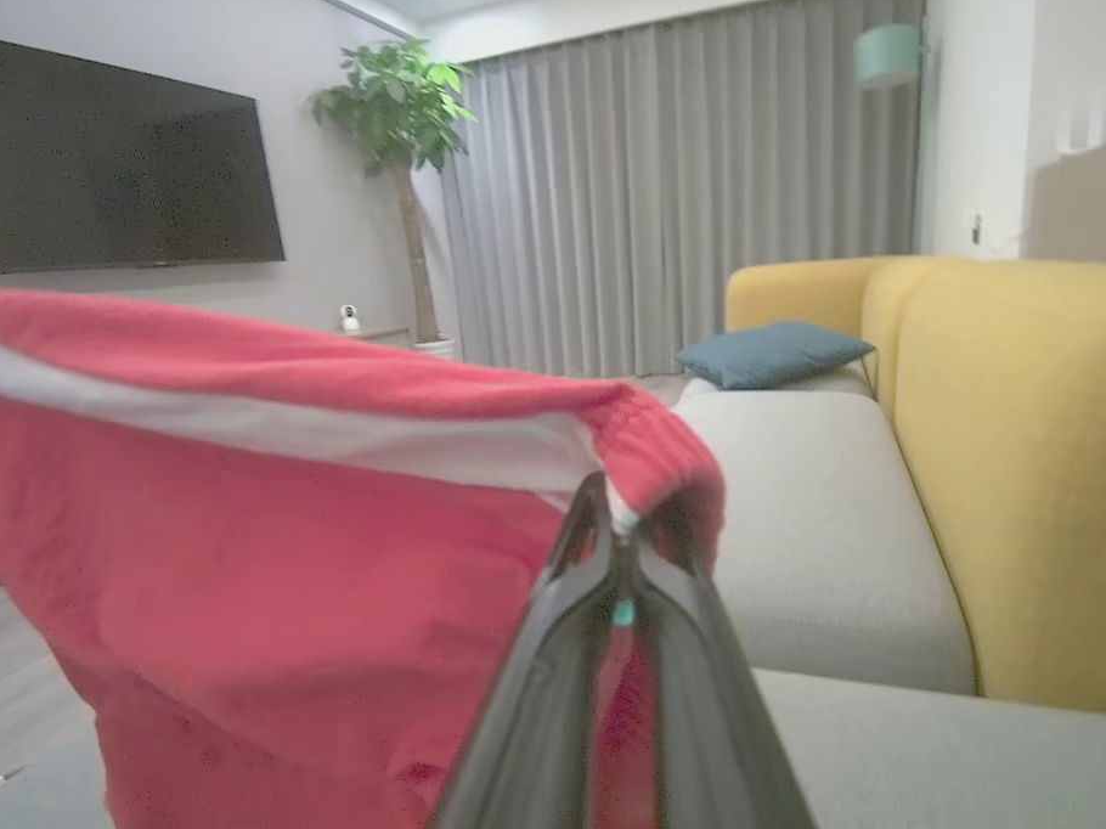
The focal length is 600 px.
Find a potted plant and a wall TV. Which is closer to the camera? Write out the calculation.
Potted plant: at (394, 112), depth ~ 317.0 cm
Wall TV: at (90, 157), depth ~ 204.5 cm
Compare the depths: 204.5 < 317.0
Closer: wall TV
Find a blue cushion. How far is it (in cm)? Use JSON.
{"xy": [771, 355], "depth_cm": 175.9}
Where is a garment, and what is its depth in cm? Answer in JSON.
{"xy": [266, 563], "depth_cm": 13.1}
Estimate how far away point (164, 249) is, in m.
2.30
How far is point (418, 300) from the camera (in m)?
3.61
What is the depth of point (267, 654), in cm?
12.6
